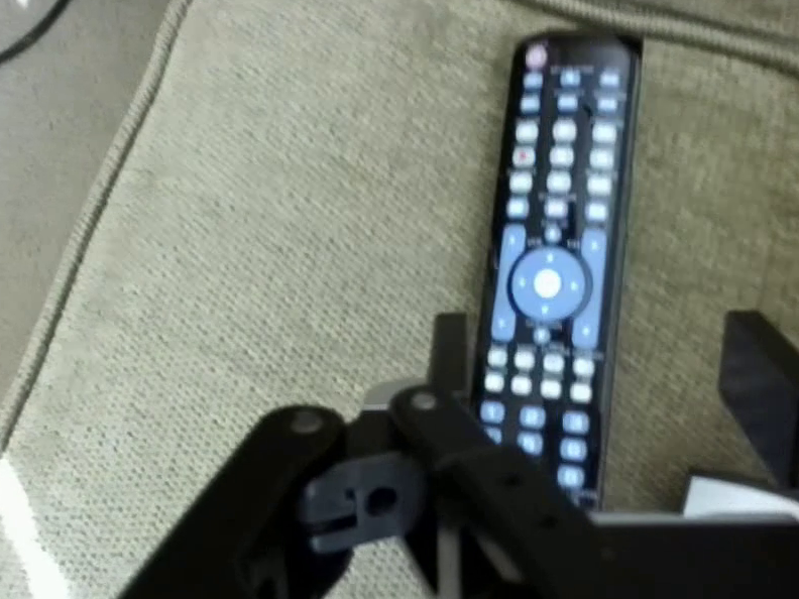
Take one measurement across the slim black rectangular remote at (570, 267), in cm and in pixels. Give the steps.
Real size ≈ 4.7 cm
Edges: (489, 259), (620, 273)
Size in the image = √((620 - 489)² + (273 - 259)²) = 132 px
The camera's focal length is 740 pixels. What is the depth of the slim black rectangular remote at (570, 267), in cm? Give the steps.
Distance = focal length · real size / size in the image = 740 · 4.7 / 132 = 26.3 cm
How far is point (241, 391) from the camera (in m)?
0.28
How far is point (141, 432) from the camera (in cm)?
28.7
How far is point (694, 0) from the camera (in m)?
0.30
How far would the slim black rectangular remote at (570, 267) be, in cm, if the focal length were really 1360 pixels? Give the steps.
Distance = focal length · real size / size in the image = 1360 · 4.7 / 132 = 48.4 cm
